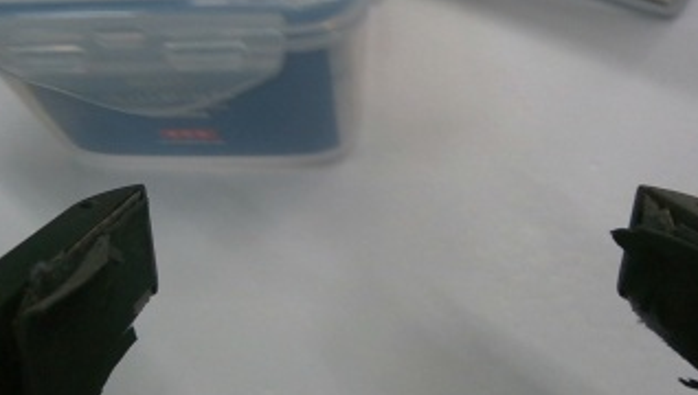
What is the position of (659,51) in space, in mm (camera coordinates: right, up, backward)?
(127, 60, -192)

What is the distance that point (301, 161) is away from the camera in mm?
172

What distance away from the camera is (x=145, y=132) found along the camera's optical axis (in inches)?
6.23

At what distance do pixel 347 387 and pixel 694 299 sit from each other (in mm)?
85

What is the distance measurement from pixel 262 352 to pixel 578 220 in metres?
0.10

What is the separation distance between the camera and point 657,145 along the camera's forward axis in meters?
0.17

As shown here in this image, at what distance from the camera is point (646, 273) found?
0.268 feet

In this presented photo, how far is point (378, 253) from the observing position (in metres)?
0.15

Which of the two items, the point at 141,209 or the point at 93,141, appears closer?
the point at 141,209

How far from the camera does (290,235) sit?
0.16 metres

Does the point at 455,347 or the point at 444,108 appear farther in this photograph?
the point at 444,108

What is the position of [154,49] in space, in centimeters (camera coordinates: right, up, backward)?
(-5.0, 3.8, -12.0)

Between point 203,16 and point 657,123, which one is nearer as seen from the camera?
point 203,16

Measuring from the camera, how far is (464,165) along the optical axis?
0.548 ft

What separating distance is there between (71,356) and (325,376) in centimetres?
7.8

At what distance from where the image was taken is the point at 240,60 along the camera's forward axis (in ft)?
0.40

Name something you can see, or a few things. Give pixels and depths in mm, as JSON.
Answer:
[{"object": "red-and-blue label", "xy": [222, 128], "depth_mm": 155}]

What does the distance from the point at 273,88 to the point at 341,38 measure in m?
0.03
